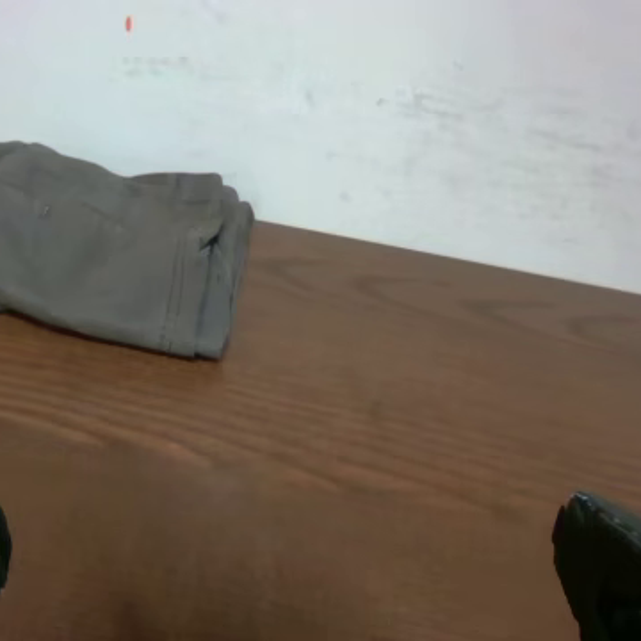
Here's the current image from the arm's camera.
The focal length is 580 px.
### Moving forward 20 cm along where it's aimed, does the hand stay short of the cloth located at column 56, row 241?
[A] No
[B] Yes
B

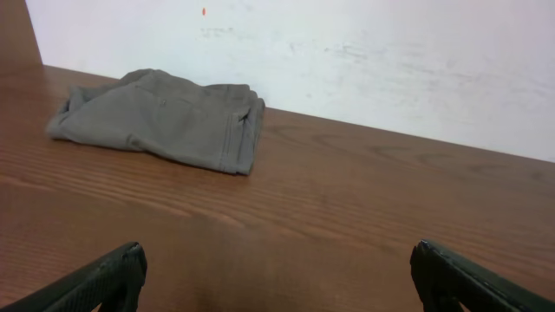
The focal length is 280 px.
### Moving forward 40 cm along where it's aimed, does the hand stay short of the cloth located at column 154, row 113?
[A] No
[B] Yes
A

